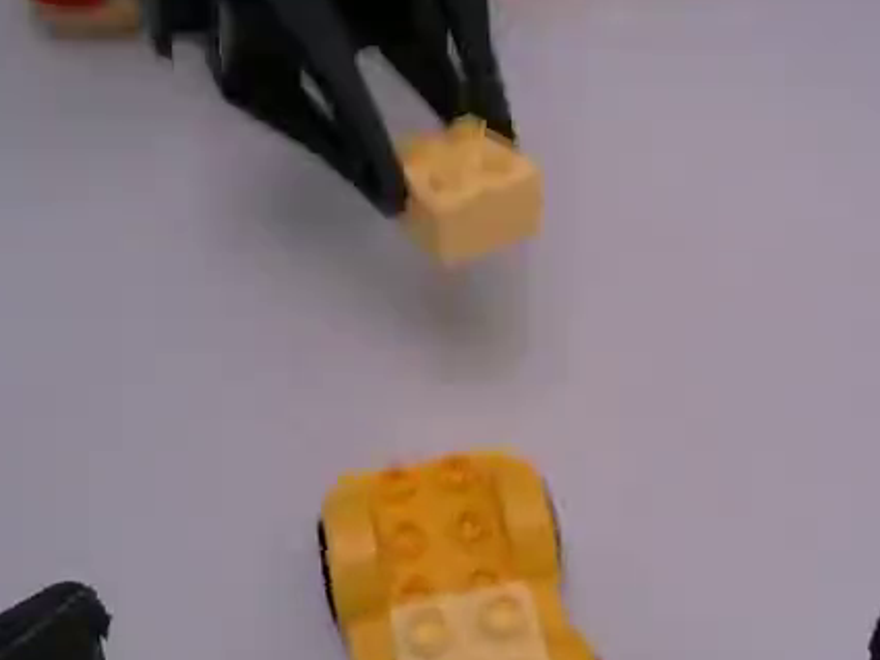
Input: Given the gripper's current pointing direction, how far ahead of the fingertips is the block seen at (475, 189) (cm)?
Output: 13
